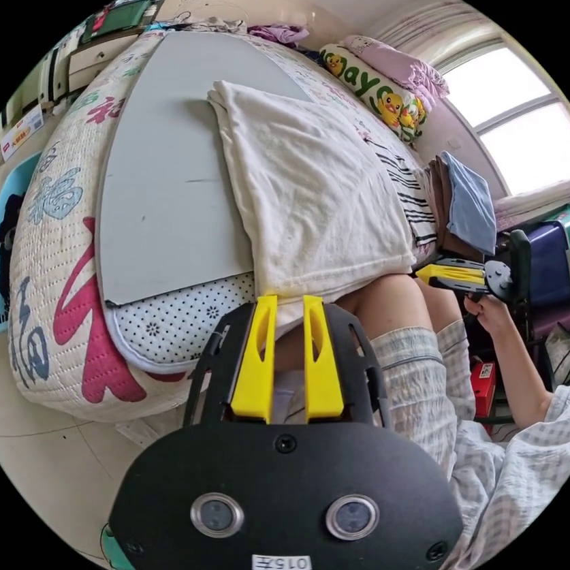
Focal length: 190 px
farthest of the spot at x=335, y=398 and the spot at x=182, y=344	The spot at x=182, y=344.
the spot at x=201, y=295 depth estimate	13 cm.
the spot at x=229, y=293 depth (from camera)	14 cm.
